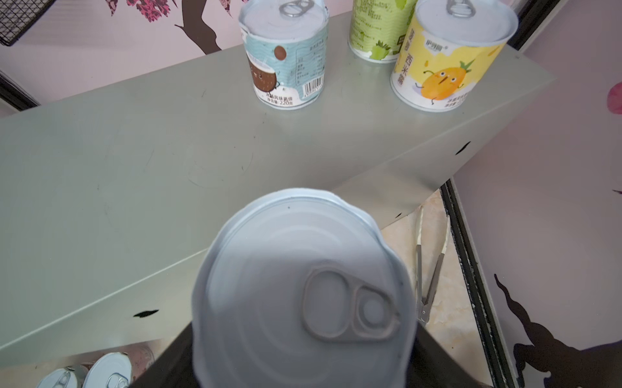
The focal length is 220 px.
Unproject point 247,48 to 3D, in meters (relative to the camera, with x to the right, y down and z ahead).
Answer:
(-0.045, -0.105, 0.179)

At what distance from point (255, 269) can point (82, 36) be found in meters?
0.710

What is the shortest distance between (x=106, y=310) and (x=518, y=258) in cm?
62.5

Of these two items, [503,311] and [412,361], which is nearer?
[412,361]

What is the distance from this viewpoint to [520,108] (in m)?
0.243

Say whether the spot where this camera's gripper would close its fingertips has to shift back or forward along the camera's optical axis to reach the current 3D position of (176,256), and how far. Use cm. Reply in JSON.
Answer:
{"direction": "forward", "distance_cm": 5.7}

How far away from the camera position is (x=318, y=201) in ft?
0.292

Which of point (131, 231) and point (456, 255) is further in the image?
point (456, 255)

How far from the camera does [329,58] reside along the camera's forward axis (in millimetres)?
248

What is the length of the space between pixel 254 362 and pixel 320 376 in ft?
0.067

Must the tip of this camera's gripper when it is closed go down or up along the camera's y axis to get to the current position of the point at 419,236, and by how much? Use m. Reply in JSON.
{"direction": "down", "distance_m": 0.059}

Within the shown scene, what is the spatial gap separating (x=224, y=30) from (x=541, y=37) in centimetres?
61.2

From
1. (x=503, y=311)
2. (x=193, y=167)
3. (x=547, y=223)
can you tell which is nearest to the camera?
(x=193, y=167)

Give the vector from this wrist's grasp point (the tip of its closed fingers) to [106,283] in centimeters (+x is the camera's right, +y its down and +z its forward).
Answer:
(-12.8, 1.1, 5.0)

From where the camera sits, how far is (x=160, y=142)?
0.198 metres

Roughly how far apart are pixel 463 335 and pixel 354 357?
1.677 feet

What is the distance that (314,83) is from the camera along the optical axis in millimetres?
205

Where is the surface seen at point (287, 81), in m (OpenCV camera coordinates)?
(-0.012, -0.082, 0.187)

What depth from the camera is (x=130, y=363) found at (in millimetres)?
359

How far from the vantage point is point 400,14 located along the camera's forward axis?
7.95 inches

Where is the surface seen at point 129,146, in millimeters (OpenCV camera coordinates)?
(-156, -31, 196)

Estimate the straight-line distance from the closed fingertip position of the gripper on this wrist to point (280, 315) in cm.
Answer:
2.4

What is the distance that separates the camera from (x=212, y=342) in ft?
0.229

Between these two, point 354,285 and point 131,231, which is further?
point 131,231

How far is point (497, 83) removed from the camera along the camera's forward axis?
224 mm

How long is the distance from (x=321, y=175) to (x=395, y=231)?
405 mm

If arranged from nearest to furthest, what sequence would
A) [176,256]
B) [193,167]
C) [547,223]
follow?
[176,256]
[193,167]
[547,223]
